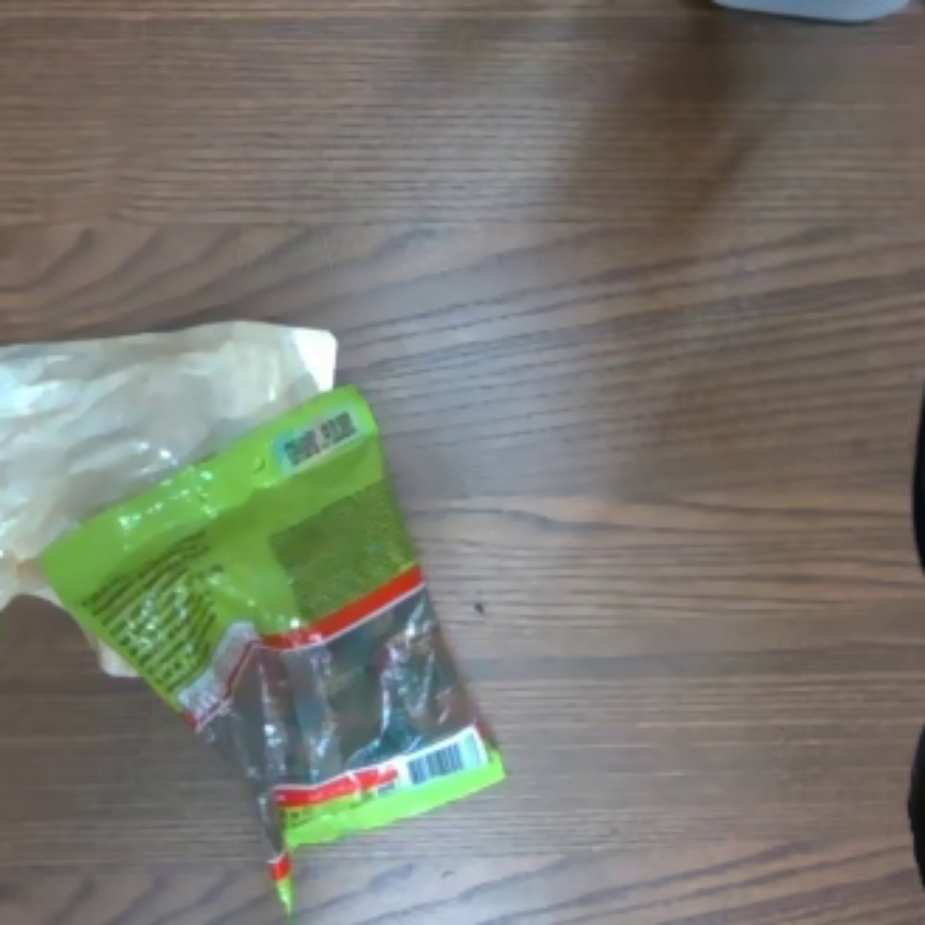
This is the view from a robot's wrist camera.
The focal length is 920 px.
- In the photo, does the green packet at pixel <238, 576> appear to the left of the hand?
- Yes.
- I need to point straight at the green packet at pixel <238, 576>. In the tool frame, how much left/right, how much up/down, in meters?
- Go 0.071m left and 0.144m down.
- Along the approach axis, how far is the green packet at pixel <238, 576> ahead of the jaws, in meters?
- About 0.229m, forward only.
